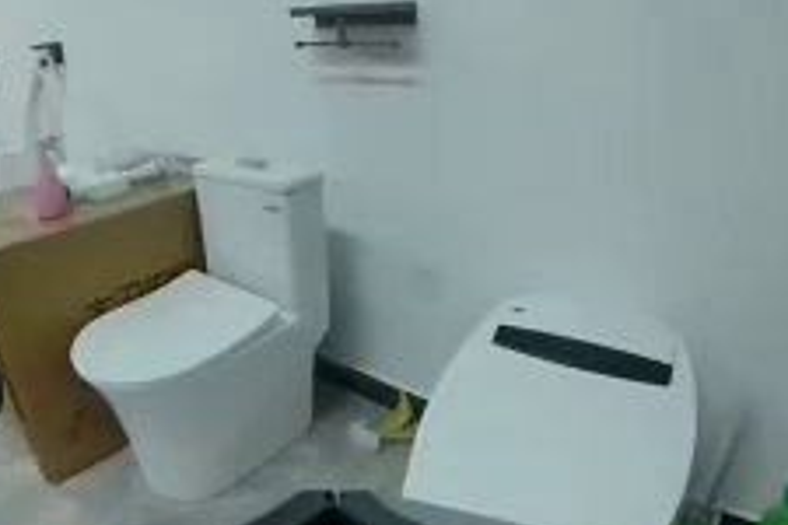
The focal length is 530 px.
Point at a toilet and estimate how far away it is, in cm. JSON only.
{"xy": [201, 369], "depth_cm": 106.1}
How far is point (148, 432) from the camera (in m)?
1.115
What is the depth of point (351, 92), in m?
1.278
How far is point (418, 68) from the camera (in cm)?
114.0
